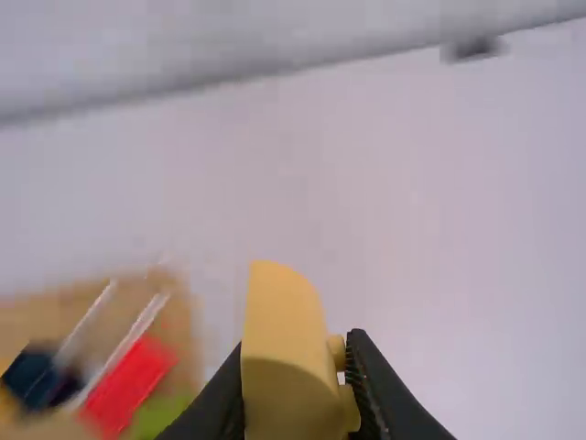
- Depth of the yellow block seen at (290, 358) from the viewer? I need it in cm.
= 6.6
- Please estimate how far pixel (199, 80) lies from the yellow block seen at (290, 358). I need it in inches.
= 15.6
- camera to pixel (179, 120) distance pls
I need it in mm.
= 362
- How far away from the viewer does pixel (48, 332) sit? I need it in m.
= 0.278
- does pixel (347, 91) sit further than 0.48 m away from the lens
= No.
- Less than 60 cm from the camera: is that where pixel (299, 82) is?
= Yes.
